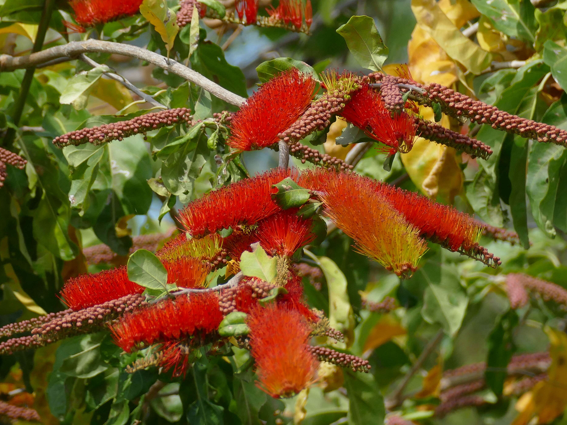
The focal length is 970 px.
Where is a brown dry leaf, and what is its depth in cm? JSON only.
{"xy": [447, 32], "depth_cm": 83.9}
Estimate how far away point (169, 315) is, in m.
0.516
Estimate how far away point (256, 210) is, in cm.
56.9
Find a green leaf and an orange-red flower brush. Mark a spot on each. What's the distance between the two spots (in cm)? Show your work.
Green leaf: at (552, 163), depth ≈ 77.3 cm
Orange-red flower brush: at (234, 204), depth ≈ 56.5 cm
Gap in the image plane ≈ 25.3 cm
Depth gap = 77.3 - 56.5 = 20.8 cm
Distance = sqrt(gap in the image plane^2 + depth gap^2) = sqrt(25.3^2 + 20.8^2) = 32.8 cm
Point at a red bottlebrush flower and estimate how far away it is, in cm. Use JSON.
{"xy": [368, 219], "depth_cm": 53.7}
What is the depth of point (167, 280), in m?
0.555
